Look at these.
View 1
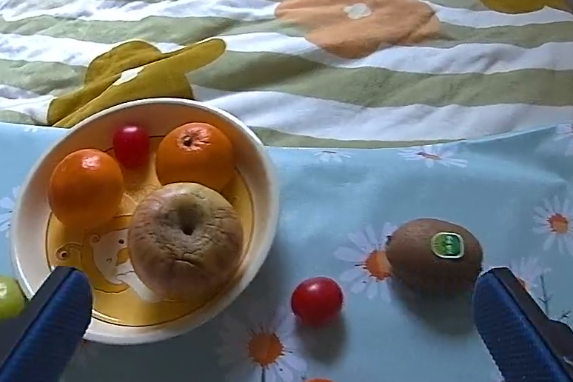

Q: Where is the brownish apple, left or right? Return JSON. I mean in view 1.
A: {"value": "left"}
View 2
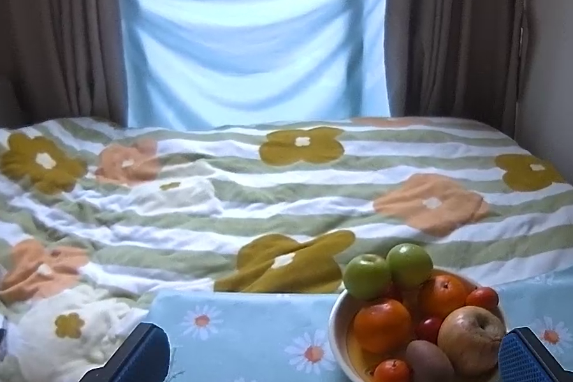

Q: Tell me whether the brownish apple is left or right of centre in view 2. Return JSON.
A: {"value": "right"}
